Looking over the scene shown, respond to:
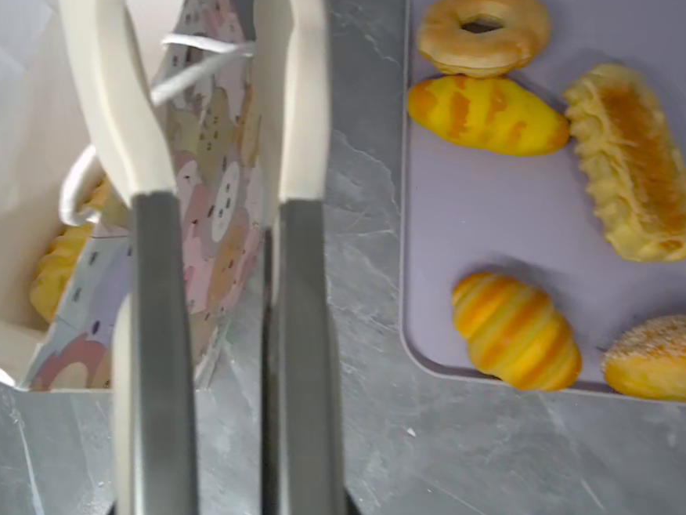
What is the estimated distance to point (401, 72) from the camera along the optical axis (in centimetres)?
50.4

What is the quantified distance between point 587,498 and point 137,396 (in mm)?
434

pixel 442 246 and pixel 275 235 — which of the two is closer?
pixel 275 235

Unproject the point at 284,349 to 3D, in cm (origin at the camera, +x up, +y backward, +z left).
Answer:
(-1.1, -6.9, 0.8)

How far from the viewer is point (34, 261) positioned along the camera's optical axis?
1.071ft

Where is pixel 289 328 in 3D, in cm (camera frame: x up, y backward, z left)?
(-0.8, -7.0, 0.7)

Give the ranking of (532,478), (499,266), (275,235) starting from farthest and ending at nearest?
(499,266) > (532,478) > (275,235)

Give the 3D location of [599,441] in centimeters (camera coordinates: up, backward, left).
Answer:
(-12.0, -43.6, -17.3)

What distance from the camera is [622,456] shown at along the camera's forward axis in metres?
0.43

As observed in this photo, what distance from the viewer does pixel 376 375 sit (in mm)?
446

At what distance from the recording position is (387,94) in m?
0.50

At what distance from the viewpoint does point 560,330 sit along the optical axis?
40.3 cm

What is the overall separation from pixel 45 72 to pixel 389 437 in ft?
1.15

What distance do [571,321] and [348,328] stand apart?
0.16 m

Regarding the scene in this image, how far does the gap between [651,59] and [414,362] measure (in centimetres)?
31.2

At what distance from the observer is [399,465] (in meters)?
0.43

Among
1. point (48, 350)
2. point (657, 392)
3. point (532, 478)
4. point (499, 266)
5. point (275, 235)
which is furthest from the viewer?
point (499, 266)

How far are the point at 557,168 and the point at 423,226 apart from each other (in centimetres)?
11.5

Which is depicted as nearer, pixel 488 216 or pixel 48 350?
pixel 48 350

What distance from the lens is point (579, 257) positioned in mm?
461

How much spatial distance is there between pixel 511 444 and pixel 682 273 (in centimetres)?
17.4

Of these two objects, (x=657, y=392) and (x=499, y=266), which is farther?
(x=499, y=266)

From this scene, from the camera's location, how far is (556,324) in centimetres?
40.3
